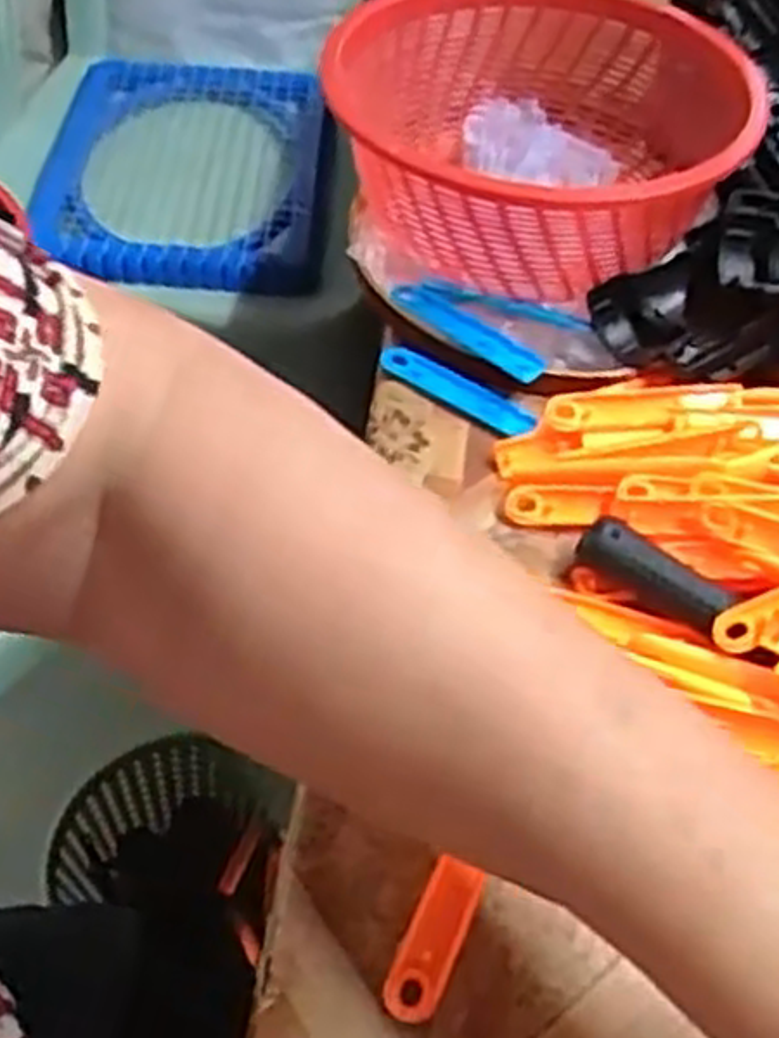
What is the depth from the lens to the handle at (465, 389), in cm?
48.2
